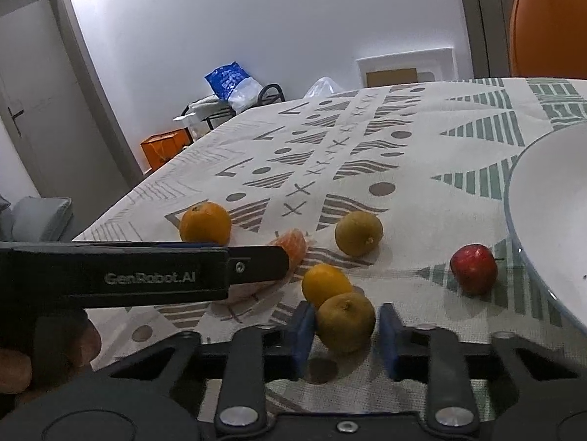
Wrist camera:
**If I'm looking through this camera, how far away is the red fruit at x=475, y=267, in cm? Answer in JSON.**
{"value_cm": 16.1}

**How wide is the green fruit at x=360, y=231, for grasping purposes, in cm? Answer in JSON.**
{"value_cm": 2.6}

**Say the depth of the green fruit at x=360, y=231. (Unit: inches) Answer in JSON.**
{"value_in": 8.1}

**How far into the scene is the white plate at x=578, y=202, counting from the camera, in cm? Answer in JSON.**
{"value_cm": 18.5}

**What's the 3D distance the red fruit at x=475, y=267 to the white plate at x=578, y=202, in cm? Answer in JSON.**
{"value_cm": 8.6}

